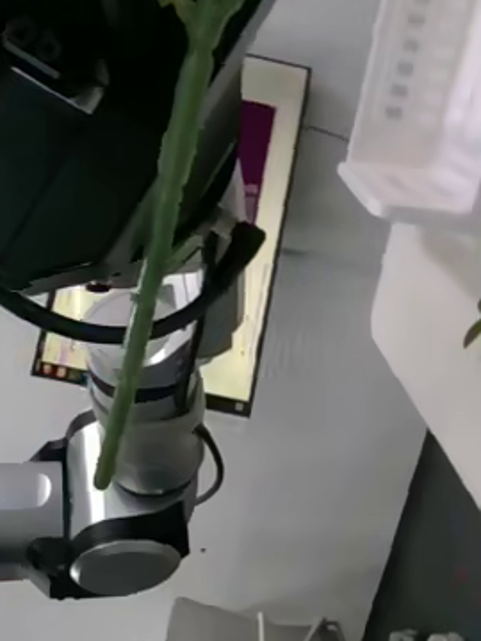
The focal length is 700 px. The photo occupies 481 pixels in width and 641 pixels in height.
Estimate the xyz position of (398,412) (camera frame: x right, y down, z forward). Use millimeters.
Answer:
(593, 350, 2647)

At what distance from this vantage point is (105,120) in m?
0.159

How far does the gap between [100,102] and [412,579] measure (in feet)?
9.033

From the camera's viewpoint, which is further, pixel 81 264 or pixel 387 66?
pixel 387 66

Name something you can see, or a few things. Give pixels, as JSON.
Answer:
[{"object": "thin green stem", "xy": [159, 251]}]

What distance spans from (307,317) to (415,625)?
1198mm

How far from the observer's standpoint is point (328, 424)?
2660 millimetres

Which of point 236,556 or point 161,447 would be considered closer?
point 161,447

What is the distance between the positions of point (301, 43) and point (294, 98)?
0.214 metres

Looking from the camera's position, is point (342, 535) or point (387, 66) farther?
point (342, 535)

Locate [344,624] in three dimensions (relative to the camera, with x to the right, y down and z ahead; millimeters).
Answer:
(464, 1351, 3020)

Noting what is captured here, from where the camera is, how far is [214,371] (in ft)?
6.830

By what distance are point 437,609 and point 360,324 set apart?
3.350 feet

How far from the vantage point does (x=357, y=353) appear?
8.376ft

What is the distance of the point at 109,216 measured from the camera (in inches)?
6.37

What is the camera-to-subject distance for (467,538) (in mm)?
2221

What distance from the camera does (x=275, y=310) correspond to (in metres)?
2.486

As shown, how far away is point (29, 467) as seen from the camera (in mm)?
522
